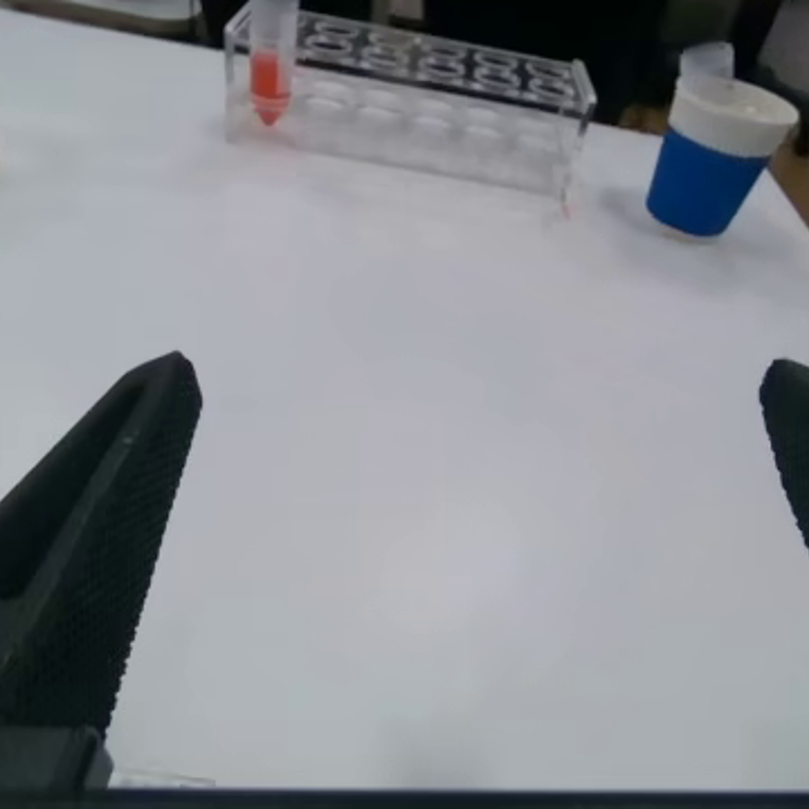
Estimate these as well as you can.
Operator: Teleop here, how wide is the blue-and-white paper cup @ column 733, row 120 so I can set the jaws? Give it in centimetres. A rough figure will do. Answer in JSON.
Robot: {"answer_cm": 6}
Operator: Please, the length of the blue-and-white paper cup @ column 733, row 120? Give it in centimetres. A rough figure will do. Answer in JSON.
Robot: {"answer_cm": 10}
